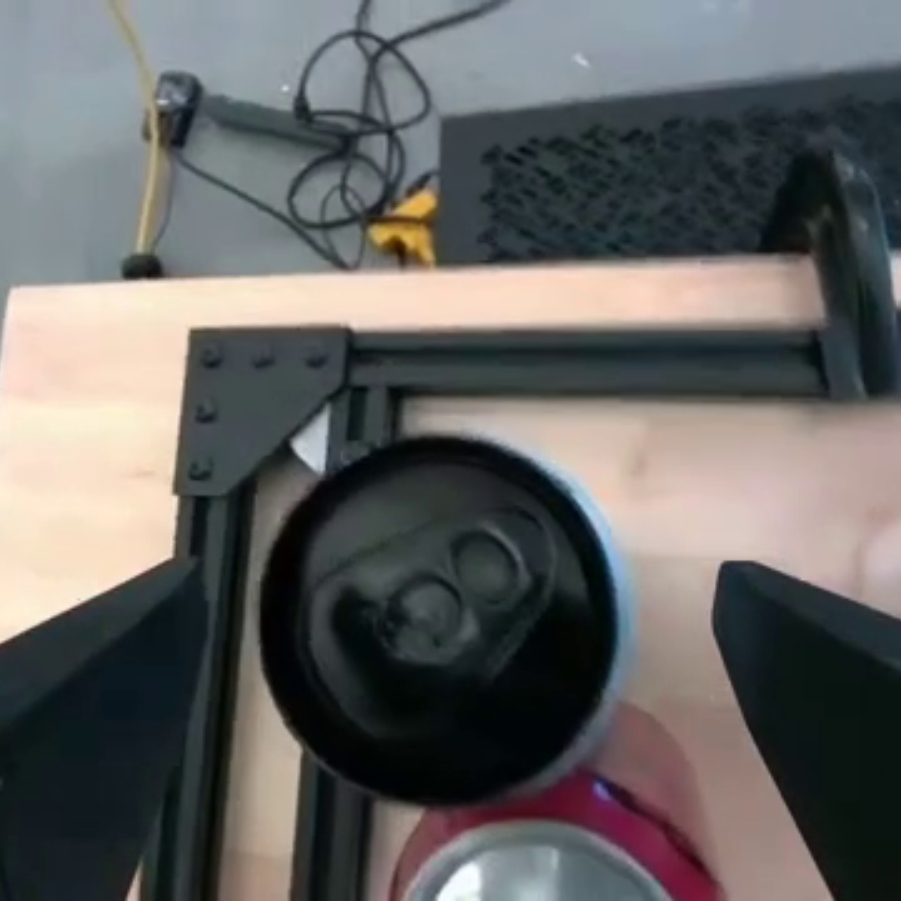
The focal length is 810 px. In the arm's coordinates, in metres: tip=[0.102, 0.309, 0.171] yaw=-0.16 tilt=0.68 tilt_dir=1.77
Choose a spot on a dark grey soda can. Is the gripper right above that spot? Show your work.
Dark grey soda can: pixel (451, 621)
Spot straight below the gripper: (475, 606)
Offset right in the image ≈ -0.004 m
Offset up in the image ≈ -0.002 m
Image right, in the arm's axes = (cos(yaw), sin(yaw)) = (cos(-0.16), sin(-0.16)) = (0.987, -0.159)
Image up, in the arm's axes = (-sin(yaw), cos(yaw)) = (0.159, 0.987)
Move = offset right × image right + offset up × image up = -0.004 × (0.987, -0.159) + (-0.002) × (0.159, 0.987) = (-0.004, -0.001) m
Goal = tip + move = (0.102, 0.309) + (-0.004, -0.001) = (0.098, 0.308) m
Distance to move = √((-0.004)² + (-0.001)²) = 0.004 m
Lined up (within 0.02 m)? 0.004 < 0.02, so yes
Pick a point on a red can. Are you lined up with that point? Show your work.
Red can: pixel (544, 859)
Spot straight below the gripper: (475, 606)
Offset right in the image ≈ 0.003 m
Offset up in the image ≈ -0.040 m
Image right, in the arm's axes = (cos(yaw), sin(yaw)) = (cos(-0.16), sin(-0.16)) = (0.987, -0.159)
Image up, in the arm's axes = (-sin(yaw), cos(yaw)) = (0.159, 0.987)
Move = offset right × image right + offset up × image up = 0.003 × (0.987, -0.159) + (-0.040) × (0.159, 0.987) = (-0.003, -0.040) m
Goal = tip + move = (0.102, 0.309) + (-0.003, -0.040) = (0.099, 0.269) m
Distance to move = √((-0.003)² + (-0.040)²) = 0.040 m
Lined up (within 0.02 m)? 0.040 ≥ 0.02, so no
